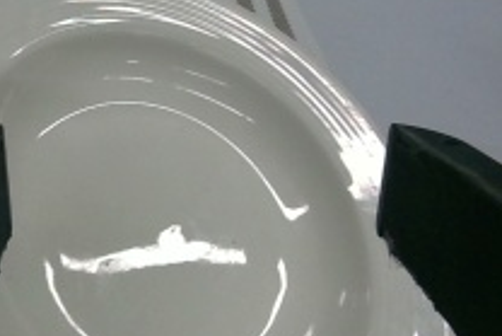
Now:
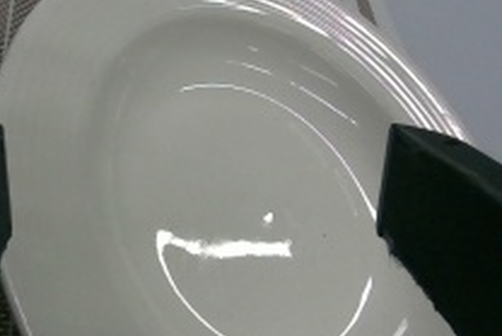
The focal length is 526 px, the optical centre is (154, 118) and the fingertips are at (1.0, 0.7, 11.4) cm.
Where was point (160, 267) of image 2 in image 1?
[50, 296]
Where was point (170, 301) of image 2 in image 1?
[60, 332]
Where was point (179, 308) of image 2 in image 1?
out of view
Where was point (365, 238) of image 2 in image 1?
[277, 244]
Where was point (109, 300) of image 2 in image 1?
out of view
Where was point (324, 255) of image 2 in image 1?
[234, 266]
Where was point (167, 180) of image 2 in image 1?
[60, 202]
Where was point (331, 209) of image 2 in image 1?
[241, 217]
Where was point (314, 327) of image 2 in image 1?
out of view
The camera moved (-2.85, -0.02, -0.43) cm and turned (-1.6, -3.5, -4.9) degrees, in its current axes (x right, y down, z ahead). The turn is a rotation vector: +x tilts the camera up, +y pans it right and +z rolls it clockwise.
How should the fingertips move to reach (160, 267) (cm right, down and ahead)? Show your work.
Match in image 1: (50, 296)
Lens distortion: small
Corrected for the turn = (50, 296) rotated by (1.6, 3.5, 4.9) degrees = (70, 270)
Parallax in x = 70 − 160 = -90 px
Pixels from centre = 70 − 154 = -84 px
Depth = (focal length × move right − pixels from centre × move ahead) ÷ parallax = (526 × (-2.85) − (-84) × (-0.43)) ÷ (-90) = (-1499.1 − 36.12) ÷ (-90) = -1535.22 ÷ (-90) = 17.1 cm
Right of the camera = (x − centre x) × depth ÷ focal length = (160 − 154) × 17.1 ÷ 526 = 0.2 cm
Down from the camera = (y − centre y) × depth ÷ focal length = (267 − 118) × 17.1 ÷ 526 = 4.8 cm
Offset = (right, down, depth) − fingertips = (0.2, 4.8, 17.1) − (1.0, 0.7, 11.4) = (-0.8, 4.1, 5.7) cm
Between the fingers? no
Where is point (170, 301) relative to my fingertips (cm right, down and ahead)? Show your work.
Match in image 1: (60, 332)
Lens distortion: small
Corrected for the turn = (60, 332) rotated by (1.6, 3.5, 4.9) degrees = (77, 306)
Parallax in x = 77 − 170 = -93 px
Pixels from centre = 77 − 154 = -77 px
Depth = (focal length × move right − pixels from centre × move ahead) ÷ parallax = (526 × (-2.85) − (-77) × (-0.43)) ÷ (-93) = (-1499.1 − 33.11) ÷ (-93) = -1532.21 ÷ (-93) = 16.5 cm
Right of the camera = (x − centre x) × depth ÷ focal length = (170 − 154) × 16.5 ÷ 526 = 0.5 cm
Down from the camera = (y − centre y) × depth ÷ focal length = (301 − 118) × 16.5 ÷ 526 = 5.7 cm
Offset = (right, down, depth) − fingertips = (0.5, 5.7, 16.5) − (1.0, 0.7, 11.4) = (-0.5, 5.0, 5.1) cm
Between the fingers? no
